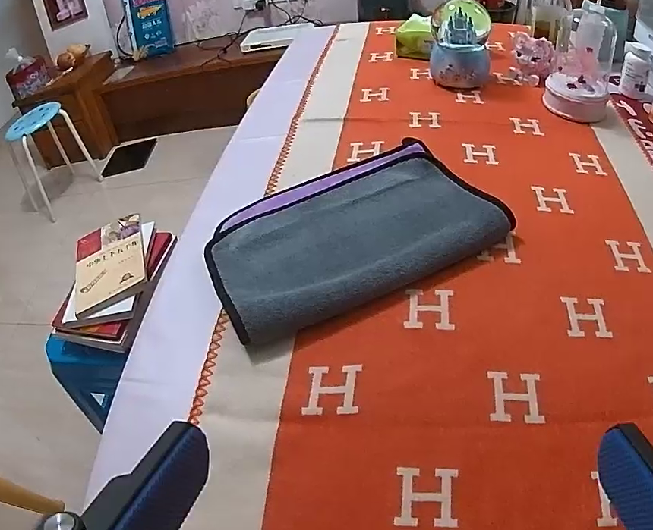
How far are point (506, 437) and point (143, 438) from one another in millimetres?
304

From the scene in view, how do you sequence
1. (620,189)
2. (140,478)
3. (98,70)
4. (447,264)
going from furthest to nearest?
1. (98,70)
2. (620,189)
3. (447,264)
4. (140,478)

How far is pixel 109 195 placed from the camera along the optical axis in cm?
205.0

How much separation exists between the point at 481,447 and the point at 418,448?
0.048 meters

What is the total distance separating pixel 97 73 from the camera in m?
2.163

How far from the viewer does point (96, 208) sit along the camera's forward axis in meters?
1.998

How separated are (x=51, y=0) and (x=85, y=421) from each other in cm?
234.3

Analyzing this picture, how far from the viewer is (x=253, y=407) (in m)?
0.374

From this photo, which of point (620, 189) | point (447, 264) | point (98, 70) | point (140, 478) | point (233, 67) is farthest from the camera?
point (98, 70)

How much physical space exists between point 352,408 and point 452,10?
0.628 meters

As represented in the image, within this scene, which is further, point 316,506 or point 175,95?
point 175,95

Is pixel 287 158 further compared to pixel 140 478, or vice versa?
pixel 287 158

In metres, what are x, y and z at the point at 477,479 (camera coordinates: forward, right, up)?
(0.303, 0.107, -0.158)

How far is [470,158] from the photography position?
0.577 meters

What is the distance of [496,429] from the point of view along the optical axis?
32.7 cm

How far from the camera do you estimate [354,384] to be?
376 millimetres

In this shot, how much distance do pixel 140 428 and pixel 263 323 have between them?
14.9 cm

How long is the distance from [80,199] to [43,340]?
2.769 feet

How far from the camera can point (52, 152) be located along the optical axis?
2.306 meters

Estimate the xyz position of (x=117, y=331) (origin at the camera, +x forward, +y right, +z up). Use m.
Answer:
(0.744, -0.364, -0.108)

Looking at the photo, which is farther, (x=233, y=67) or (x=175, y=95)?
(x=175, y=95)

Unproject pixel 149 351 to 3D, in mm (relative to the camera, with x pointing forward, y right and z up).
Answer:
(432, -176, -82)

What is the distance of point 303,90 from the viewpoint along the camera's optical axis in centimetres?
77.5
